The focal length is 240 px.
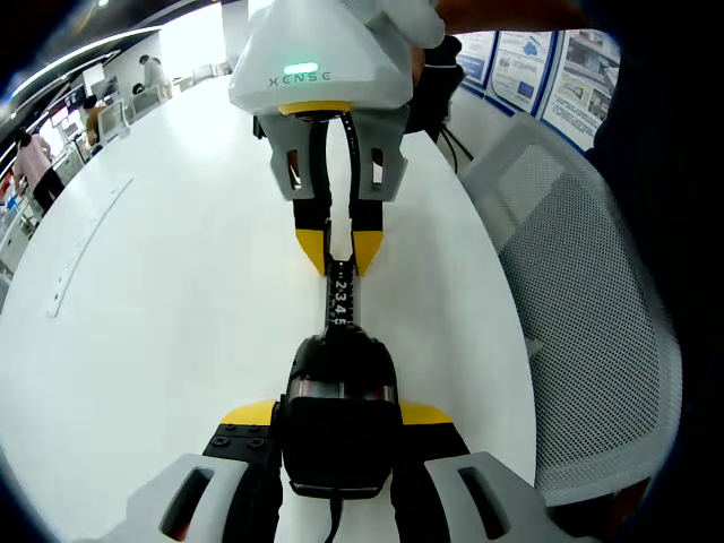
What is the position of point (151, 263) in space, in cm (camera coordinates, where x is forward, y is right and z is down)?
(19.4, -21.4, -2.5)

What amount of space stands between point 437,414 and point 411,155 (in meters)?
0.36

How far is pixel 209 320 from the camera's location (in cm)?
17.1

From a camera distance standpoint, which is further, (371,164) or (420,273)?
(420,273)

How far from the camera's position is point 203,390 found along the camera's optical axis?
5.57 inches

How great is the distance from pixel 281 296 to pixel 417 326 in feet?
0.36

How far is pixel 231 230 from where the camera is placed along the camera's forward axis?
0.22 metres

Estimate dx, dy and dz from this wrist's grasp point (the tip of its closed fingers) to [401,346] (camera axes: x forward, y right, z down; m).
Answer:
(0.058, 0.035, -0.013)

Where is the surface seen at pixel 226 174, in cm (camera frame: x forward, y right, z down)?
(27.7, -16.9, -15.5)

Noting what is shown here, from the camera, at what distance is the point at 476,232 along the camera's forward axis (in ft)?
0.81

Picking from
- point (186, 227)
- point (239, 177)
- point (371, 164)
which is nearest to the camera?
point (371, 164)

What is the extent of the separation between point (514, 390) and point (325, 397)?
17.8 cm

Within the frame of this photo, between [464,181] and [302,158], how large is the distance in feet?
0.93

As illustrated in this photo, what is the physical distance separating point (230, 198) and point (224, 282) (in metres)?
0.12

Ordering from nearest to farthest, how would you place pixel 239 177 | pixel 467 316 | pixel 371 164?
pixel 371 164
pixel 467 316
pixel 239 177

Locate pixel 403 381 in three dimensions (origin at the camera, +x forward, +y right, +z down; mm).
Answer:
(159, 39, 68)

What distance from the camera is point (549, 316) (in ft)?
0.63

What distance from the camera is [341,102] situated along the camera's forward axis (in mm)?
66

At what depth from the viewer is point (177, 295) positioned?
0.586 ft

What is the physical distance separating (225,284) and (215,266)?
1.00 inches

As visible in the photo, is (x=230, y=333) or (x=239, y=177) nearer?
(x=230, y=333)

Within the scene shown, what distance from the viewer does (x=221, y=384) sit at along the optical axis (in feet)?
0.48

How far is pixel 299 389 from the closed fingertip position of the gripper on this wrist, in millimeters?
49

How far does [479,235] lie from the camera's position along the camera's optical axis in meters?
0.25

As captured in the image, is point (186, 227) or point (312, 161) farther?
point (186, 227)

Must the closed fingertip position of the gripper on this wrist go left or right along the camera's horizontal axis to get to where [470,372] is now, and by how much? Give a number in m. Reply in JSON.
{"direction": "right", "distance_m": 0.092}

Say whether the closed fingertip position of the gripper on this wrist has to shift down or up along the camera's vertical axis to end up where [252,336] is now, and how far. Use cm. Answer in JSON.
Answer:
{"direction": "up", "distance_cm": 2.1}
